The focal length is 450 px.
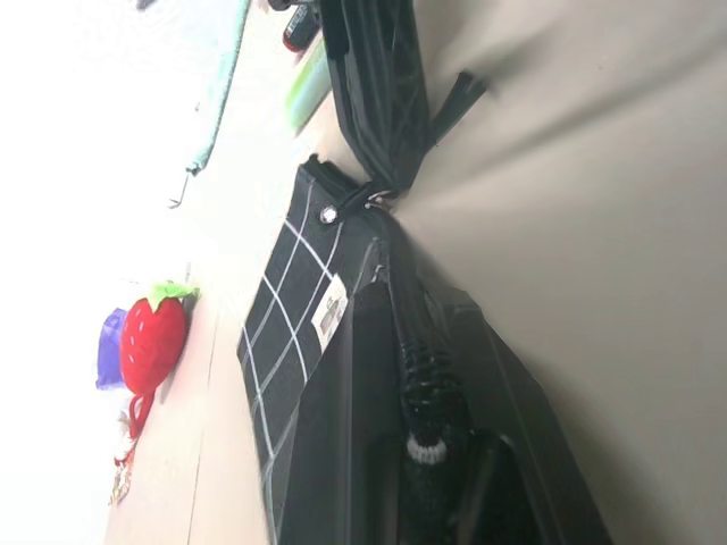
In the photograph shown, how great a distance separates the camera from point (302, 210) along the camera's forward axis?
21.4 cm

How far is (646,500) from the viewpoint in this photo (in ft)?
0.24

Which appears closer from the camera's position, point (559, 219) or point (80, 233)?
point (559, 219)

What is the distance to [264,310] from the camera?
9.26 inches

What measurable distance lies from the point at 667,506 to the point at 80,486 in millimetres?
678

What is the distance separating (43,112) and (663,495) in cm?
89.4

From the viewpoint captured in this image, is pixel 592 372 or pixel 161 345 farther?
pixel 161 345

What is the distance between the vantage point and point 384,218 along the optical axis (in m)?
0.15

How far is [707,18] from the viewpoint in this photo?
0.296 ft

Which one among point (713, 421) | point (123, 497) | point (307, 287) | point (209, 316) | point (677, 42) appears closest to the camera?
point (713, 421)

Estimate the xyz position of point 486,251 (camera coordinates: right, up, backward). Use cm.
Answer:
(3.4, 0.6, -12.4)

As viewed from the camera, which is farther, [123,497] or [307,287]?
[123,497]

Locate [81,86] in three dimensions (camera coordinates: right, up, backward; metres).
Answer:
(-0.478, 0.319, -0.752)

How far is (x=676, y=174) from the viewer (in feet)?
0.29

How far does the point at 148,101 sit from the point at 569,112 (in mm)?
872

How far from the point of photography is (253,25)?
21.57 inches

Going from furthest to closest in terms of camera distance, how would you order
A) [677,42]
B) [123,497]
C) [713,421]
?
[123,497] > [677,42] > [713,421]

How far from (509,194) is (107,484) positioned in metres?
0.66

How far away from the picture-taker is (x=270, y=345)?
0.22 meters

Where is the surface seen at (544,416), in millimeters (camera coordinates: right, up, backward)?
(26, -20, -64)

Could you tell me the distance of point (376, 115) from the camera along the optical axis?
0.14 m

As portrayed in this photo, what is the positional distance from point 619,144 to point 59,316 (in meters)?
0.71

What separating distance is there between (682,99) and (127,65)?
94.1 centimetres
